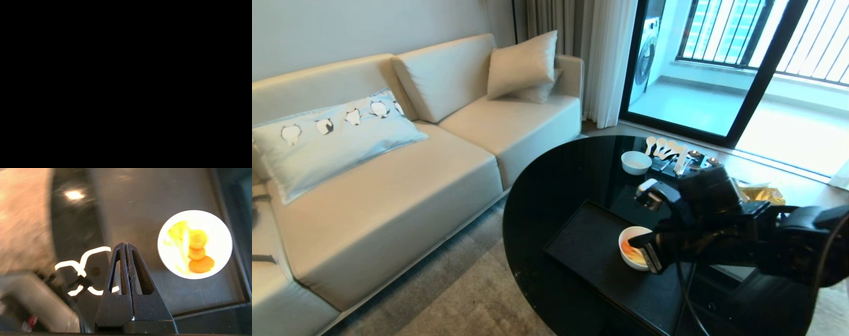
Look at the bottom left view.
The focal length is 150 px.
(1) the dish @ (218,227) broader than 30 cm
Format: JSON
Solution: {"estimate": false}
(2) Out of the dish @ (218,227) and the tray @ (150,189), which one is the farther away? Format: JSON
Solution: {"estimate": "tray"}
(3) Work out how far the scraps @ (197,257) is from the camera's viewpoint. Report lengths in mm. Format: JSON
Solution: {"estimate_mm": 287}
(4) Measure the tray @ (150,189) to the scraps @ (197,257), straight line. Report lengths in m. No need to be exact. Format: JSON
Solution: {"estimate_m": 0.17}
